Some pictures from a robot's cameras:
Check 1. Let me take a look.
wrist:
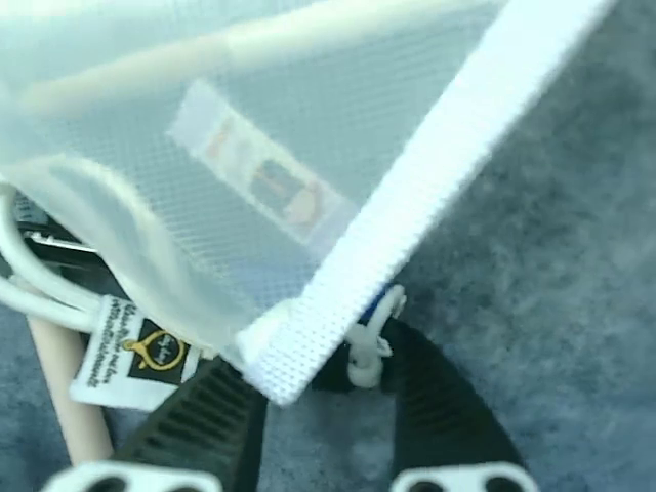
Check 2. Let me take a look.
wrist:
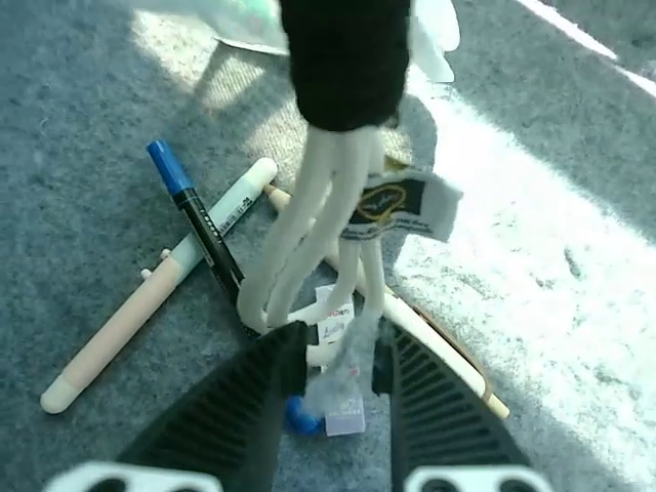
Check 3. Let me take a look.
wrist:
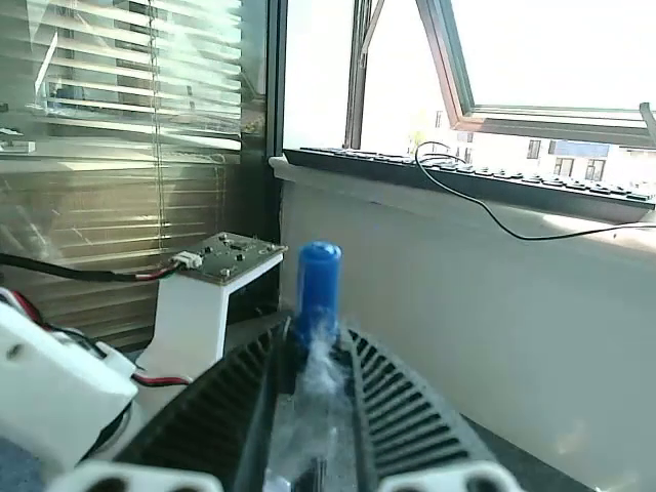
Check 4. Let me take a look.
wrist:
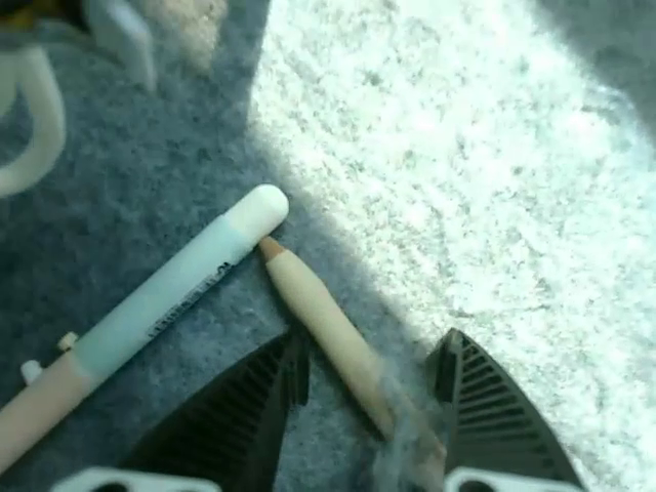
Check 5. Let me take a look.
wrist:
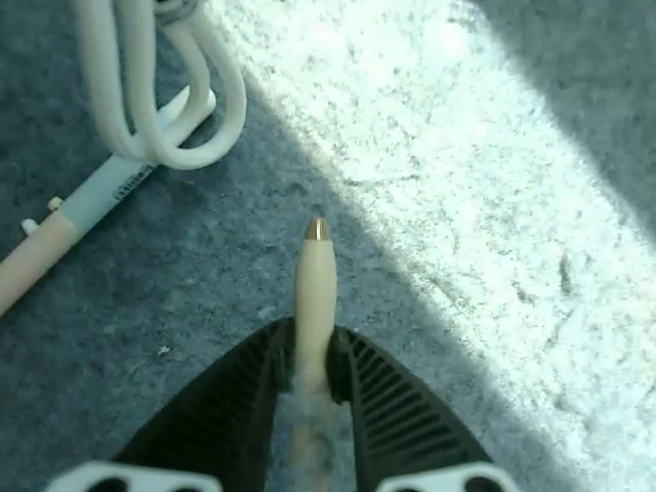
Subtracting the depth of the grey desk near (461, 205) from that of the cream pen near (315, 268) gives -41 mm.
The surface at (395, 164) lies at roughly 169 mm from the camera.
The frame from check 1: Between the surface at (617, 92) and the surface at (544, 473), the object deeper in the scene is the surface at (544, 473).
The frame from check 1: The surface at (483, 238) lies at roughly 114 mm from the camera.
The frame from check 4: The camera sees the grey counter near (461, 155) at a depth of 127 mm.
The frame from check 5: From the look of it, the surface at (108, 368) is 170 mm from the camera.
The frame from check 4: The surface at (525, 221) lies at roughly 128 mm from the camera.
